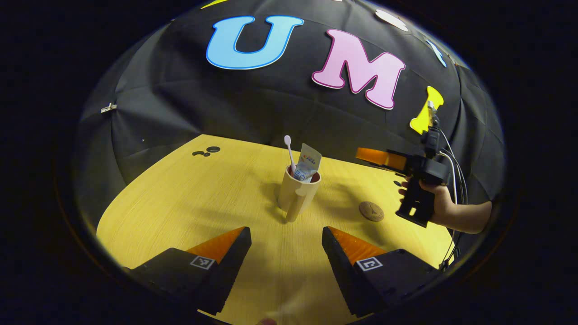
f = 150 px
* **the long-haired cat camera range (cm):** no long-haired cat in view
* **spatial distance the point at [257, 272] to the point at [211, 125] (cm):** 59.4
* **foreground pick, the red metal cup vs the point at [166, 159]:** not in frame
